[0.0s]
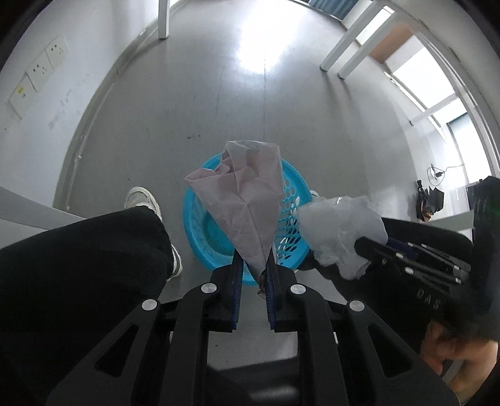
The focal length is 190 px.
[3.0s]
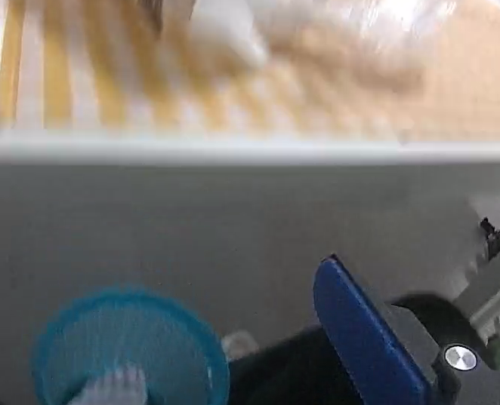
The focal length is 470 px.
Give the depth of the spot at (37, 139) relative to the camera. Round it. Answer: 15 cm
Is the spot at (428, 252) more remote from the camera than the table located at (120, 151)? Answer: Yes
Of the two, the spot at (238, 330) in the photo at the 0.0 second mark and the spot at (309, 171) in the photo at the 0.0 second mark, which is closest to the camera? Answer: The spot at (238, 330) in the photo at the 0.0 second mark
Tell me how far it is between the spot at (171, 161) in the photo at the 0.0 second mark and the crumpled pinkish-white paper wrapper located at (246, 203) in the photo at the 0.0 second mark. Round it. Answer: 57 cm
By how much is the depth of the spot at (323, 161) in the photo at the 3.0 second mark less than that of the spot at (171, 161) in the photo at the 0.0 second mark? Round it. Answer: 38 cm
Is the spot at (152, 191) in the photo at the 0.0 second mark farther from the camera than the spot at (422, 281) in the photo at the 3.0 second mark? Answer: No
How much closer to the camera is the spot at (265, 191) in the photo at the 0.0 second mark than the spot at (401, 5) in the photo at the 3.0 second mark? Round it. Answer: 17 cm
